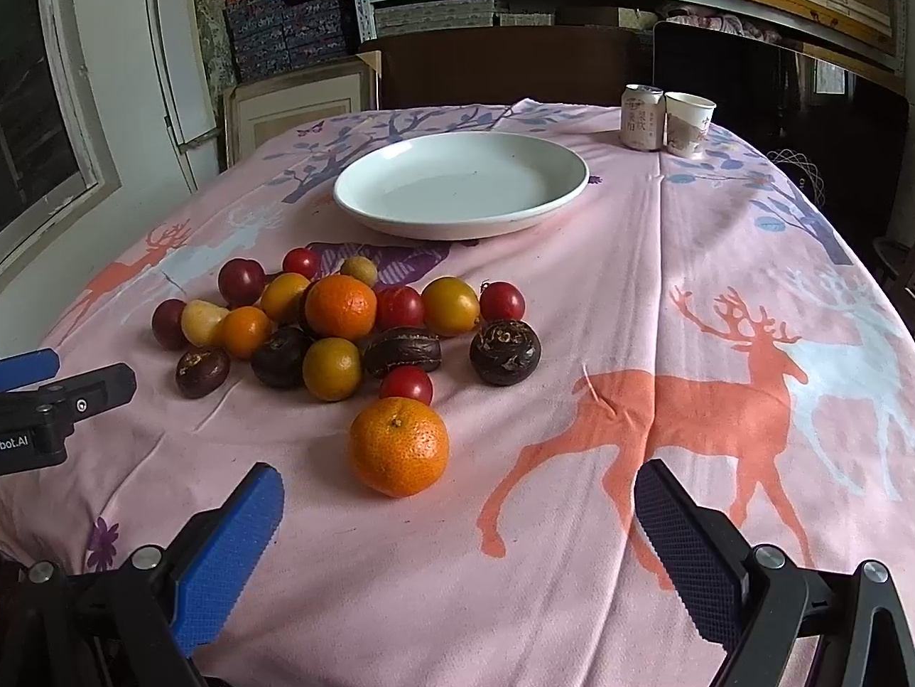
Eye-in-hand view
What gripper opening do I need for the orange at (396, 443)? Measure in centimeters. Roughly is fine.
4cm wide.

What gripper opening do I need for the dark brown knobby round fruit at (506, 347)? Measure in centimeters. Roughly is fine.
4cm wide.

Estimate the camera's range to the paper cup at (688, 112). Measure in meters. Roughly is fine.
Estimated at 0.46m.

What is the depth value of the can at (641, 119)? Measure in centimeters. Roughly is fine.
It's about 50cm away.

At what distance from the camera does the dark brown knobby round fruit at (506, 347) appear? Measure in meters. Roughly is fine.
Roughly 0.24m from the viewpoint.

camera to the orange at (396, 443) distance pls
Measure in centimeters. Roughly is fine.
Depth: 18cm.

